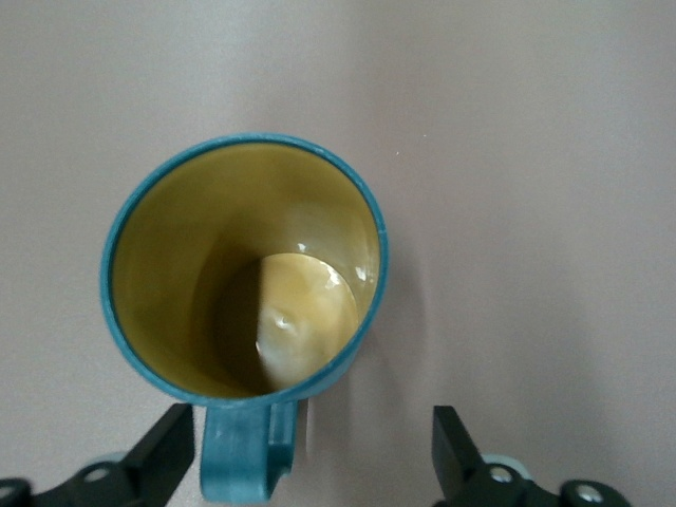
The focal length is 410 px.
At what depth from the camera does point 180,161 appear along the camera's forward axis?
13.0 centimetres

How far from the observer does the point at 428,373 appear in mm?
199

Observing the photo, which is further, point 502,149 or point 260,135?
point 502,149

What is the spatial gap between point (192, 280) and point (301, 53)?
182 millimetres

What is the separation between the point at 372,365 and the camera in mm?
200

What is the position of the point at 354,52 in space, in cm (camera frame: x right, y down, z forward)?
(0.9, -13.8, 27.4)

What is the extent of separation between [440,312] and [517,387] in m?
0.050

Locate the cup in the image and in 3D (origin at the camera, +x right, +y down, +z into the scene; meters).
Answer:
(248, 269), at (-0.047, 0.006, 0.209)

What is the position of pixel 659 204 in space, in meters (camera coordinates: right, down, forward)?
(0.183, -0.031, 0.234)

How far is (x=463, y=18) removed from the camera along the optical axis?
0.942 ft

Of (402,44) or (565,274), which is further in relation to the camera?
(402,44)

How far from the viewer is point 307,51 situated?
0.274 metres

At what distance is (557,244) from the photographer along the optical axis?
224 millimetres

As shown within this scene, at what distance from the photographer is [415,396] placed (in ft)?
0.639

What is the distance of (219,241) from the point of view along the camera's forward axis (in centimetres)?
17.5

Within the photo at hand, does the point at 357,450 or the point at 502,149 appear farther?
the point at 502,149

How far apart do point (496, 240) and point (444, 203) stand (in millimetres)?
35

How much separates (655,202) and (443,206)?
0.124 m
